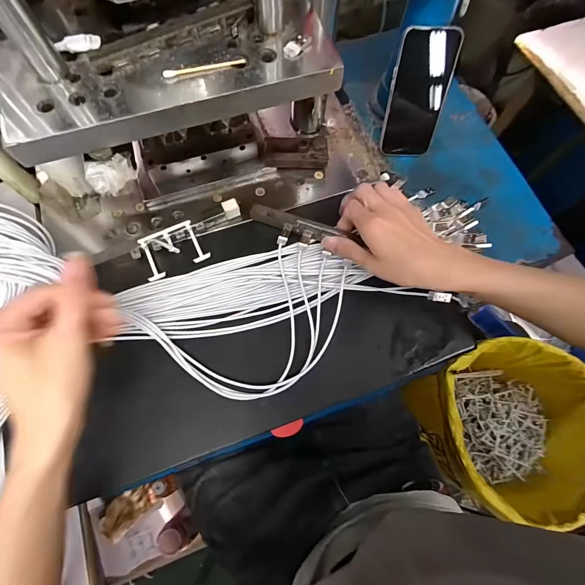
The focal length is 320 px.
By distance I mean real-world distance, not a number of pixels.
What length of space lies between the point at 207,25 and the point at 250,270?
0.782ft

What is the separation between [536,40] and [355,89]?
47.3 cm

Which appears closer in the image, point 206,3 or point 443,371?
point 206,3

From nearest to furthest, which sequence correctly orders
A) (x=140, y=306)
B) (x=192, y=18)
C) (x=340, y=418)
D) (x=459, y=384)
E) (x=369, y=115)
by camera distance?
1. (x=192, y=18)
2. (x=140, y=306)
3. (x=369, y=115)
4. (x=340, y=418)
5. (x=459, y=384)

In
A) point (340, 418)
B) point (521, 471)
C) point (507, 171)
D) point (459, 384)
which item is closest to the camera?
point (507, 171)

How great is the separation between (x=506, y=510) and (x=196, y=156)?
2.460 feet

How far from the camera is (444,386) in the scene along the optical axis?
61.1 cm

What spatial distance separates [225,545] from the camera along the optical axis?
50.7cm

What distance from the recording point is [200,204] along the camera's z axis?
1.473 ft

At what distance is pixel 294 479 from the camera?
1.655 feet

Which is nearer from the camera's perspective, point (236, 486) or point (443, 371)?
point (236, 486)

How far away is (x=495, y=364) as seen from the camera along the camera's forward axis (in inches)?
34.12

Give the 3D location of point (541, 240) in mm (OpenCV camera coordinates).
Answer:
(329, -69, 424)

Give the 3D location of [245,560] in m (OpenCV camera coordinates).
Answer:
(-0.071, 0.408, 0.488)

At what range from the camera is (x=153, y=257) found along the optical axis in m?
0.41

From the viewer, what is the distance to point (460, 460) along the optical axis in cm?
57.5

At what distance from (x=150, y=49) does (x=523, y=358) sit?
81.6cm

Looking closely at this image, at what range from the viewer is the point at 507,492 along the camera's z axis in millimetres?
734

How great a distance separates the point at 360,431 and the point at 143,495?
0.75m

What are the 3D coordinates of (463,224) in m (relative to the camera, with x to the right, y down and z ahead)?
(0.222, -0.088, 0.417)

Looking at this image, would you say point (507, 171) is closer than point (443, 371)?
Yes

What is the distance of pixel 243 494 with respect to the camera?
52.1cm

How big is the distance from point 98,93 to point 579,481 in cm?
97.0
